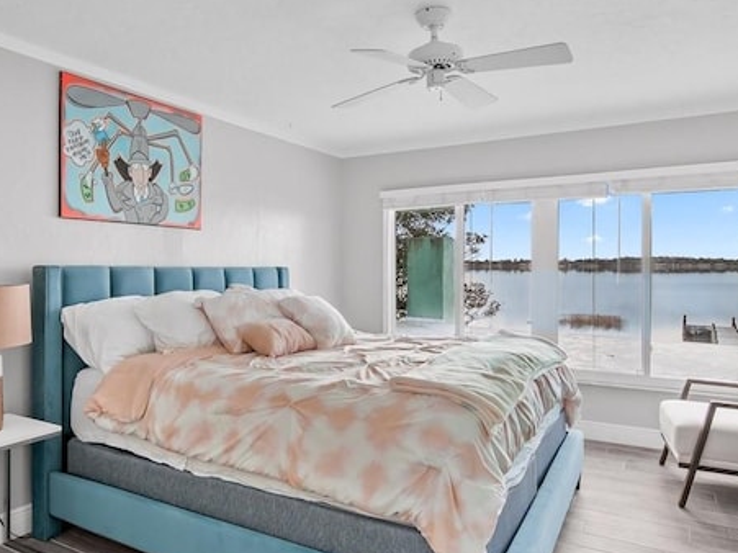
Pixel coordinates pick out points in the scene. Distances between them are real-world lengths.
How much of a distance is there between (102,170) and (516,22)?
2471 millimetres

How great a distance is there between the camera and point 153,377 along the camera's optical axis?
265 cm

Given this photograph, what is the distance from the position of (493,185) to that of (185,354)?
3232 mm

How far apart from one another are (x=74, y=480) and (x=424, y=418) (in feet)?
6.16

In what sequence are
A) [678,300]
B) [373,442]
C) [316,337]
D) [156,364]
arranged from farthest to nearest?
[678,300] → [316,337] → [156,364] → [373,442]

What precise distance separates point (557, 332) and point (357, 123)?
2.47 metres

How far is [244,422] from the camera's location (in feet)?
7.62

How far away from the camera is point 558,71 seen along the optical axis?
3494 millimetres

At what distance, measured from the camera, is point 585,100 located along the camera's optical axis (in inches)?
162

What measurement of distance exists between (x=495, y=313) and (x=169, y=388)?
339cm

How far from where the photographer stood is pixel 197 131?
3969mm

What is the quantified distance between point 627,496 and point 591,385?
1.33m

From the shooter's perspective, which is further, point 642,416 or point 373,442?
point 642,416

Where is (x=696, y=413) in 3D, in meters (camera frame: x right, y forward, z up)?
(1.99, 3.60, -0.83)

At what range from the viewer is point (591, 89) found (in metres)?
3.85

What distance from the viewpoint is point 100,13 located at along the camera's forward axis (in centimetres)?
255

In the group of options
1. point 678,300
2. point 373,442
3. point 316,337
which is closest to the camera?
point 373,442

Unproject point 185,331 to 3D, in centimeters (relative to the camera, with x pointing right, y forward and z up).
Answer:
(-103, 309, -31)

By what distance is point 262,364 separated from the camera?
2.80 metres

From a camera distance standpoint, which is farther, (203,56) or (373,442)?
(203,56)

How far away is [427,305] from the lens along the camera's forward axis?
18.5 ft

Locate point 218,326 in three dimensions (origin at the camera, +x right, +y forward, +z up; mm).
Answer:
(-868, 3172, -286)
